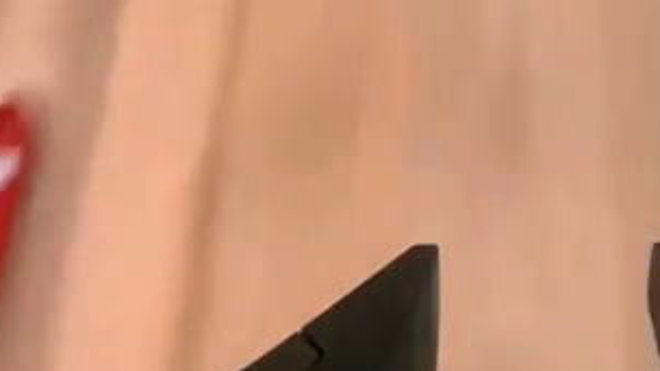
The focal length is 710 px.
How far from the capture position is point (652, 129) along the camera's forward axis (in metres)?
0.23

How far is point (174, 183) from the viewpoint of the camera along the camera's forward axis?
0.821 feet

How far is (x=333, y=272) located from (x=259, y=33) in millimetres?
92

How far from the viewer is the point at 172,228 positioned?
24.5 centimetres

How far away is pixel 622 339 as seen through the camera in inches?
8.32

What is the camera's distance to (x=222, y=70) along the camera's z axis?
10.29 inches

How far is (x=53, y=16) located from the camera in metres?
0.28

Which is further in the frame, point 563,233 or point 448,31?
point 448,31

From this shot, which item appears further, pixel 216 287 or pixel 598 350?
pixel 216 287

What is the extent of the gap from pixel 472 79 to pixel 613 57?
52 mm

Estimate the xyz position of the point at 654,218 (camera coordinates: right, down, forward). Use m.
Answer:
(0.108, 0.011, 0.221)

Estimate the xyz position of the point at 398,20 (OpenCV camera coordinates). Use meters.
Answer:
(0.025, -0.060, 0.258)

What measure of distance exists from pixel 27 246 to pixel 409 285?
0.19 m

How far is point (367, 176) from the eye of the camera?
241mm

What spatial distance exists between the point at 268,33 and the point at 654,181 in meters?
0.15

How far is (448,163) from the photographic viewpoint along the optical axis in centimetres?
23.8

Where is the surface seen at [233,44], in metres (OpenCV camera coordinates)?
(-0.033, -0.051, 0.264)

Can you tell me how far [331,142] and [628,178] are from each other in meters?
0.10

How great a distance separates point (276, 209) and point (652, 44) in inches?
5.75

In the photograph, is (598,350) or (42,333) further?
(42,333)

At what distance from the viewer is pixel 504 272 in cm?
22.4
